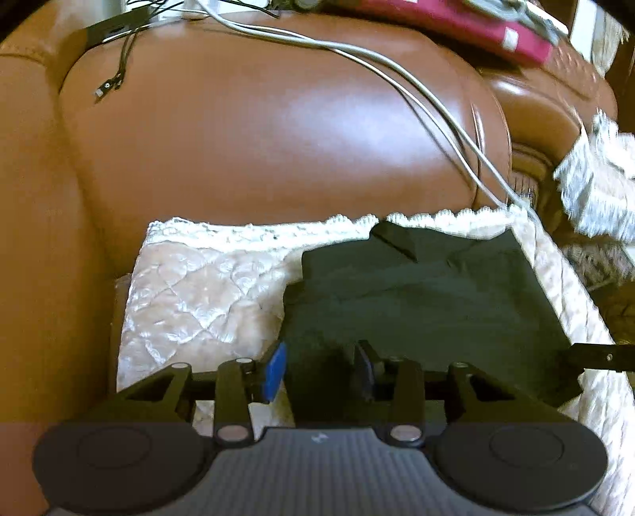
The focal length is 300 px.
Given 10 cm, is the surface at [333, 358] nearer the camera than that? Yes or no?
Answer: no
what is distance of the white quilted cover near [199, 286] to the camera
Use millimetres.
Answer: Maybe 214 mm.
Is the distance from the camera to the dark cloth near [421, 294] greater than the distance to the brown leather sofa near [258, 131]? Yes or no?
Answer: no
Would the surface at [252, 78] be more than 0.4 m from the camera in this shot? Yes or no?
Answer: no
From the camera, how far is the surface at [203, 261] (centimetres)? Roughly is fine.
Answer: Estimated at 23 cm.
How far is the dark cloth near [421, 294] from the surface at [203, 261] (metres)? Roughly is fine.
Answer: Roughly 0.17 m in a straight line.
